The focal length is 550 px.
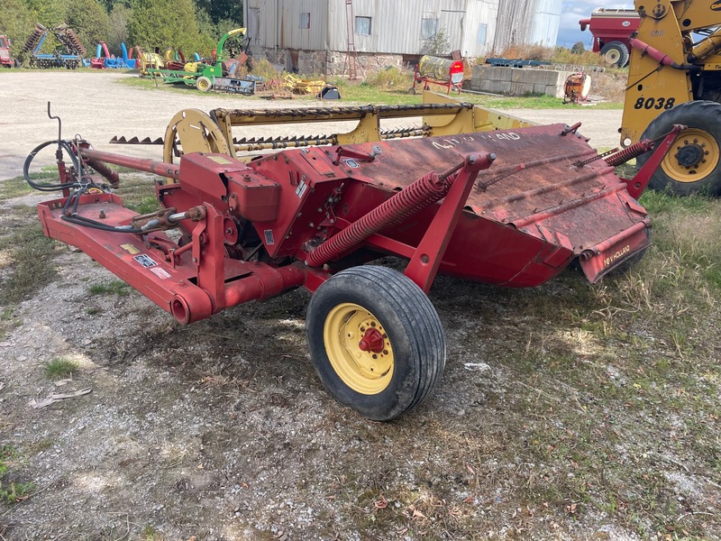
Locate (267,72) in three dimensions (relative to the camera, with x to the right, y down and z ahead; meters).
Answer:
(-3.86, -8.18, 22.92)

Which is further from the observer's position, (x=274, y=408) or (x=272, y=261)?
(x=272, y=261)

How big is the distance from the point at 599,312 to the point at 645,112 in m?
4.87

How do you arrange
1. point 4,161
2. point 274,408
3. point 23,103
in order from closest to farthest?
point 274,408
point 4,161
point 23,103

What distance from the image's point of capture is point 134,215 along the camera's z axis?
3.82 metres

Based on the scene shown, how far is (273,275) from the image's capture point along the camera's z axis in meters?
3.21

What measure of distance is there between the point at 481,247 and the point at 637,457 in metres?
1.24

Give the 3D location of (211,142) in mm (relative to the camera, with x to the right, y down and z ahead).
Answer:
(-1079, -922, 4008)

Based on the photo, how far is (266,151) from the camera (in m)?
9.76

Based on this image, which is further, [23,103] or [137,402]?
[23,103]

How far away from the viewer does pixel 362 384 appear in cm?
280

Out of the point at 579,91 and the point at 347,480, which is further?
the point at 579,91

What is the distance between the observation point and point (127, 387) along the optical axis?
9.86 ft

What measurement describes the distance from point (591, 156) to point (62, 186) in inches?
148

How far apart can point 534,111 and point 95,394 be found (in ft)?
54.4

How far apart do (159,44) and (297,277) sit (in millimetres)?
35178

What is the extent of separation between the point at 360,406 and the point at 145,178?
20.0 feet

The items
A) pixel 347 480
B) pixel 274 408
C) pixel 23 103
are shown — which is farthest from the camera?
pixel 23 103

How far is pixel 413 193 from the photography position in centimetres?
252

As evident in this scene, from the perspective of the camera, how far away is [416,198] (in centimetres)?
252

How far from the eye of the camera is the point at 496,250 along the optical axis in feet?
9.67

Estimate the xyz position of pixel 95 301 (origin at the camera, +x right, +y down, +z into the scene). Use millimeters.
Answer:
(-1907, 224, 3996)

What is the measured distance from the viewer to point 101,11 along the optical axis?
129 feet
